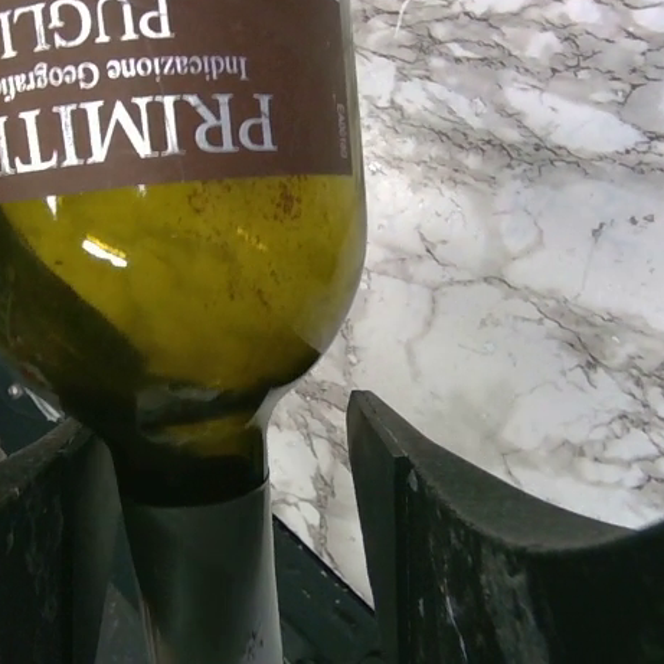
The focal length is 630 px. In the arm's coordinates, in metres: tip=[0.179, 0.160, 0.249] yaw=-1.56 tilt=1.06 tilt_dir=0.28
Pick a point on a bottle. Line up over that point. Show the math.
Bottle: at (140, 98)
Where the gripper would land: (242, 401)
Error right in the picture: about 0.024 m (measured in the arm's xy plane; from this camera angle, the point appears left of the landing spot)
Error up in the picture: about 0.038 m
Picture right, in the arm's axes = (cos(yaw), sin(yaw)) = (cos(-1.56), sin(-1.56)) = (0.011, -1.000)
Picture up, in the arm's axes = (-sin(yaw), cos(yaw)) = (1.000, 0.011)
Move = error right * picture right + error up * picture up = 0.024 * (0.011, -1.000) + 0.038 * (1.000, 0.011) = (0.038, -0.024) m
New position = tip + move = (0.179, 0.160) + (0.038, -0.024) = (0.217, 0.136) m
Distance to move = sqrt(0.038^2 + (-0.024)^2) = 0.045 m
Lined up to begin with (within 0.02 m)? 0.045 >= 0.02, so no
